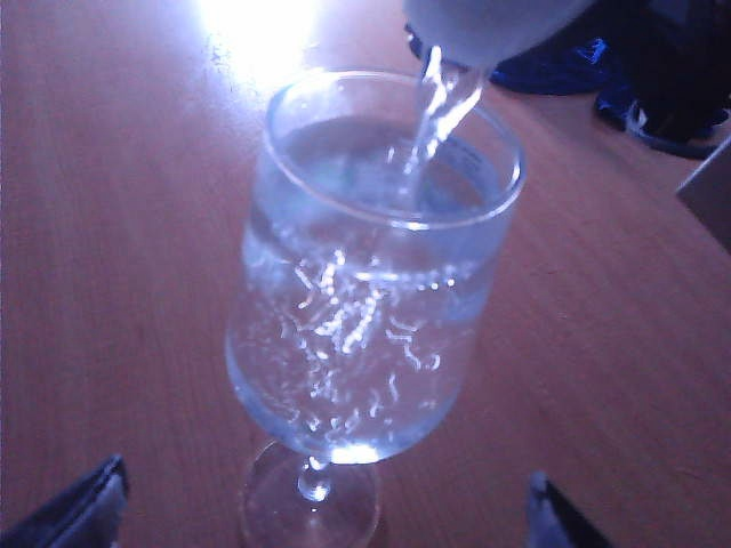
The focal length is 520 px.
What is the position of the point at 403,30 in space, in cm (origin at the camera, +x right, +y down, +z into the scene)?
(3.7, -31.5, 66.9)

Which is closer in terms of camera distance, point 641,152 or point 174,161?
point 174,161

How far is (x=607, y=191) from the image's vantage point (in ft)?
1.67

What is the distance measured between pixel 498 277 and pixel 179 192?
0.26 meters

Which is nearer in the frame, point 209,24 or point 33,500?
point 33,500

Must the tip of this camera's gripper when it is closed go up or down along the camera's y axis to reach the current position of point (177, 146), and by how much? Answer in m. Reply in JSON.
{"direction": "up", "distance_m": 0.146}

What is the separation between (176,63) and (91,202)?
21.3 centimetres

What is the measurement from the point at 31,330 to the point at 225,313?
4.31 inches

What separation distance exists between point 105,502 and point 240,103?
0.47 m

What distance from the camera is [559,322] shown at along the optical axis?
1.261 feet

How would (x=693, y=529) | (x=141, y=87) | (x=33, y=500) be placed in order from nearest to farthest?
(x=33, y=500)
(x=693, y=529)
(x=141, y=87)

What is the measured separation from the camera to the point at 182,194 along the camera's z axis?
1.319 ft

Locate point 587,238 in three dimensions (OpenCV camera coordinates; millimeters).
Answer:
(186, -33, 455)

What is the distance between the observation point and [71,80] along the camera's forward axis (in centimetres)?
47.2

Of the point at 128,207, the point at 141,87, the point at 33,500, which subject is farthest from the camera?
the point at 141,87

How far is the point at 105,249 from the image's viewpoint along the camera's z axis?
355mm

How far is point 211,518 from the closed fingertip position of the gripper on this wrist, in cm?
19.6

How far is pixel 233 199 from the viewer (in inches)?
16.13

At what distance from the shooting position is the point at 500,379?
34.2 cm

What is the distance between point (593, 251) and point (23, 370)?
1.375 feet

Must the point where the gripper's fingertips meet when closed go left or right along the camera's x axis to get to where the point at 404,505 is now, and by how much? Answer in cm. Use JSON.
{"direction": "right", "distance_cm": 2.5}

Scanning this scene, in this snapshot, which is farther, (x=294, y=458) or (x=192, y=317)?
(x=192, y=317)

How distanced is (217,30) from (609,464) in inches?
22.27

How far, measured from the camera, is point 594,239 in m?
0.46

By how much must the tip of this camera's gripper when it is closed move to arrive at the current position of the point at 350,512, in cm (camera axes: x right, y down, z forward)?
(-0.4, 8.6, 17.6)

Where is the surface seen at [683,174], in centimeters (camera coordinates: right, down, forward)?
(32.8, -10.8, 55.5)

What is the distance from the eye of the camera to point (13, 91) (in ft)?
1.46
